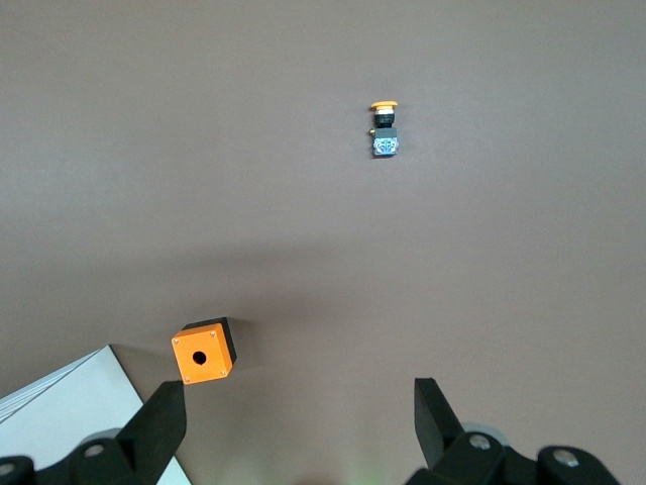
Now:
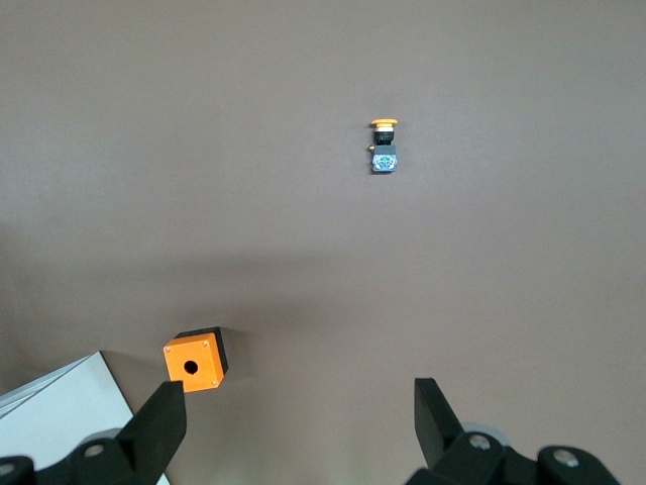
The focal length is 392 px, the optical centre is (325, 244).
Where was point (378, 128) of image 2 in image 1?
[378, 111]
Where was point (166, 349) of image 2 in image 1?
[174, 340]
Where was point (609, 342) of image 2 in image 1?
[618, 319]
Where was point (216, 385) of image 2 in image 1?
[225, 375]
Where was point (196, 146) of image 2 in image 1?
[195, 136]
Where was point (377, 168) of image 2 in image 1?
[378, 152]
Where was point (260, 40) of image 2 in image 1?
[255, 26]
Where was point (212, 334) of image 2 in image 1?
[219, 325]
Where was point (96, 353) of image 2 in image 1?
[105, 347]
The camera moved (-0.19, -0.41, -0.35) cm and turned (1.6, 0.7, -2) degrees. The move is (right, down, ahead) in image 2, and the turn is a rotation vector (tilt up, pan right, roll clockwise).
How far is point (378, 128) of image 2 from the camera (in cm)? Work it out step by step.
Match in image 1: (378, 111)
Lens distortion: small
Without the rotation = (378, 111) rotated by (-1.6, -0.7, 2) degrees = (377, 125)
Disparity in y = 125 - 128 = -3 px, too small to triangulate
Depth by eye ≈ 58.2 cm
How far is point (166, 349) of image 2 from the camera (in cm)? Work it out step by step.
Match in image 1: (174, 340)
Lens distortion: small
Without the rotation = (174, 340) rotated by (-1.6, -0.7, 2) degrees = (164, 347)
Disparity in x = 164 - 166 = -2 px, too small to triangulate
Depth by eye ≈ 59.3 cm
